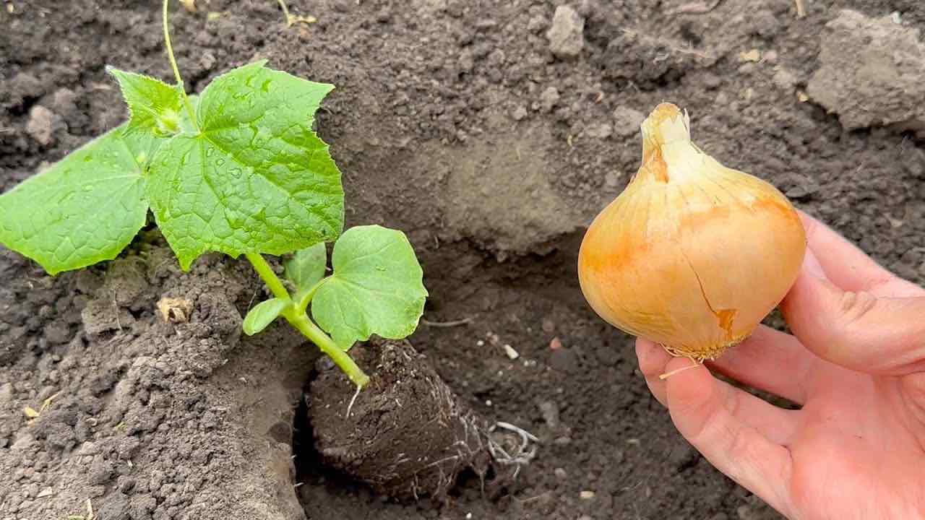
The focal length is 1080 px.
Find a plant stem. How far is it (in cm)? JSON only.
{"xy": [306, 323], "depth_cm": 40.3}
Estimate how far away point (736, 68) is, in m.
0.462
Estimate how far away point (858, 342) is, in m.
0.368
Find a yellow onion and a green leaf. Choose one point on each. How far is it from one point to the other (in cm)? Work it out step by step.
Yellow onion: at (689, 247), depth ≈ 34.7 cm
Green leaf: at (248, 170), depth ≈ 35.1 cm
Difference across the image ≈ 14.4 cm
Depth difference = 35.1 − 34.7 = 0.4 cm
Distance = √(difference across the image² + depth difference²) = √(14.4² + 0.4²) = 14.4 cm
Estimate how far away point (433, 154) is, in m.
0.468
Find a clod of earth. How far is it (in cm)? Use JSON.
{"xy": [408, 428], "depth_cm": 43.4}
